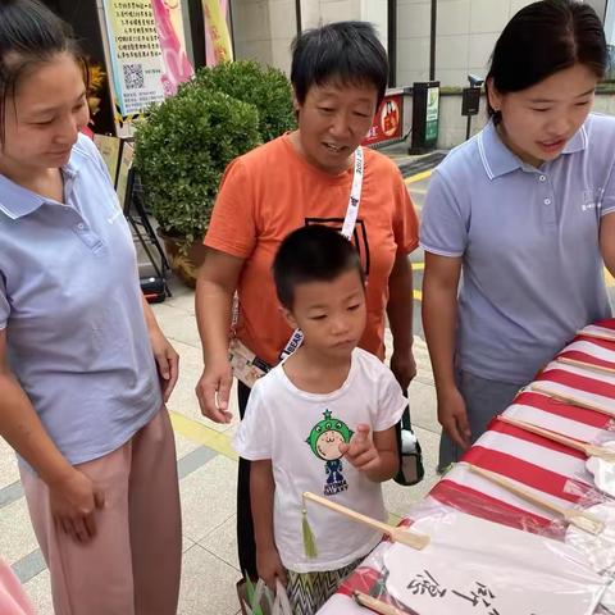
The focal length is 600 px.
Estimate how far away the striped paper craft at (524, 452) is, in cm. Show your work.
Edge pixels: (475, 442), (590, 479)
Real size: about 23.1 cm
Apparent size = sqrt((590 - 475)^2 + (479 - 442)^2) = 121 px
Depth = focal length * real size / apparent size = 600 * 23.1 / 121 = 114.5 cm
